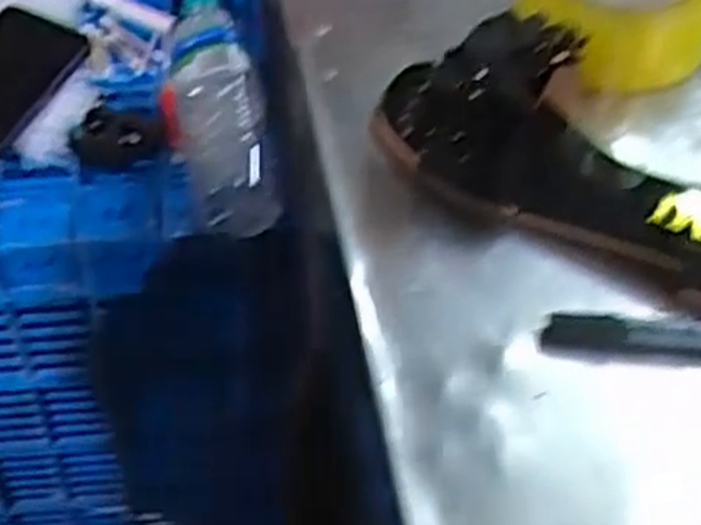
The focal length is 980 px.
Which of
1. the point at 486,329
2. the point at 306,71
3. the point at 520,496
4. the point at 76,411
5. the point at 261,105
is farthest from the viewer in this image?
the point at 76,411

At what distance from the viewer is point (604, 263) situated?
51.6 centimetres

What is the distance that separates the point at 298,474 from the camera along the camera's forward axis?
942 millimetres

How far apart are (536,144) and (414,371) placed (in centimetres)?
16.0

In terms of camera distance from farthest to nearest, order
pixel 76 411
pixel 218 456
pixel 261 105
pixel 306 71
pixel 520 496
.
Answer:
pixel 218 456
pixel 76 411
pixel 261 105
pixel 306 71
pixel 520 496

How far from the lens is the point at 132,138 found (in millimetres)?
695

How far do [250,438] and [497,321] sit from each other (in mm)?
491

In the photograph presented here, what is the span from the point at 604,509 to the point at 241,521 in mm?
586

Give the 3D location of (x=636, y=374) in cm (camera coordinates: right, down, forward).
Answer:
(13.9, 5.5, 48.6)

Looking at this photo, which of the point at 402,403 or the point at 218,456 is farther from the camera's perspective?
the point at 218,456

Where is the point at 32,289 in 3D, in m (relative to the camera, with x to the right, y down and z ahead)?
(-0.226, 0.019, 0.685)

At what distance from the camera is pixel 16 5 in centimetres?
80.5

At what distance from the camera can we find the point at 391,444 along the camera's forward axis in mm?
450

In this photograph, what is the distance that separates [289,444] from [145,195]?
1.127ft

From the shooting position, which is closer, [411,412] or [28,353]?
[411,412]

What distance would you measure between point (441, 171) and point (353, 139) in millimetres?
71

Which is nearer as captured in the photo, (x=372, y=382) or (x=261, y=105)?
(x=372, y=382)

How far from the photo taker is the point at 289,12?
66.8cm

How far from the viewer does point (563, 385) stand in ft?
1.576

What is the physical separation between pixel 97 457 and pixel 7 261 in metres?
0.290

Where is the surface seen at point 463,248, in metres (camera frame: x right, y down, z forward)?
(0.060, -0.007, 0.528)

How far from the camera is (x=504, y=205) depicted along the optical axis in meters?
0.537

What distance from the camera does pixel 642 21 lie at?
1.896ft
